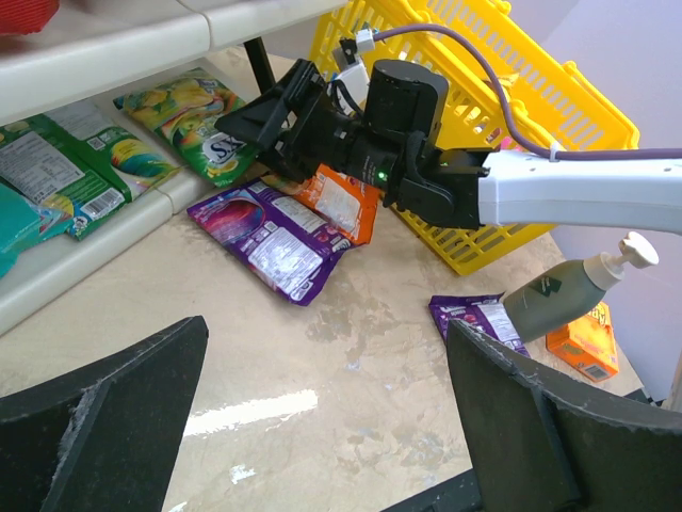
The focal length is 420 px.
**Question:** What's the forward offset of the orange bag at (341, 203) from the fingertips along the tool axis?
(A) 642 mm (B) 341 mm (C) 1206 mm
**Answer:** B

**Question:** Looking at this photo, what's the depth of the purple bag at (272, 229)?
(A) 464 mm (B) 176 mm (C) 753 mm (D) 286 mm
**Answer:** A

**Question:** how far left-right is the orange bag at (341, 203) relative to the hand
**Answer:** Right: 2 mm.

